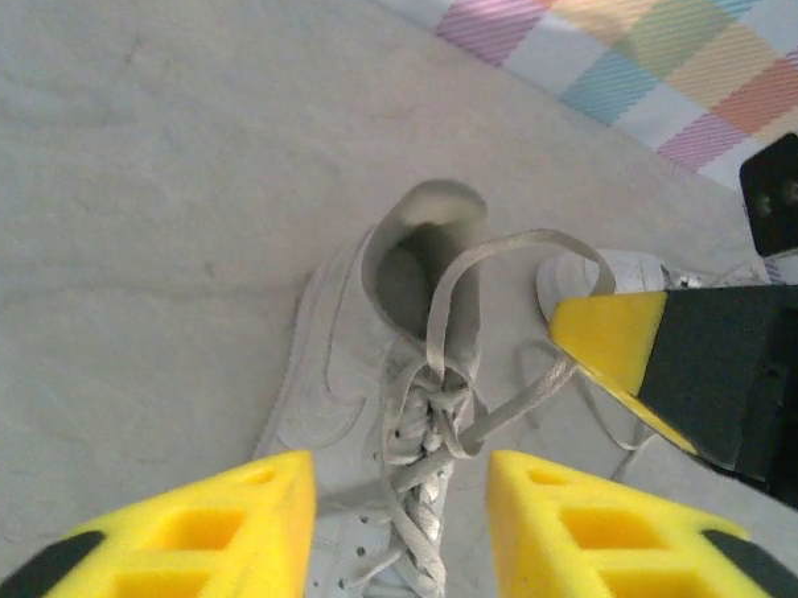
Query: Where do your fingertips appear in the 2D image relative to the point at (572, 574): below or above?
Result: In the 2D image, the fingertips are above the point at (572, 574).
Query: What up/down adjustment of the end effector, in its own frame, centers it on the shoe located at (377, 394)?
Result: Move the gripper 2.8 inches down.
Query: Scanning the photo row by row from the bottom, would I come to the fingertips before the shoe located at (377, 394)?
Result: Yes.
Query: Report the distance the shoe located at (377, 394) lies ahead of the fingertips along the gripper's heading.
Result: Still 4.6 inches.
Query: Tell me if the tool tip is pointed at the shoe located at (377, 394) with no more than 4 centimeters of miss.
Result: No
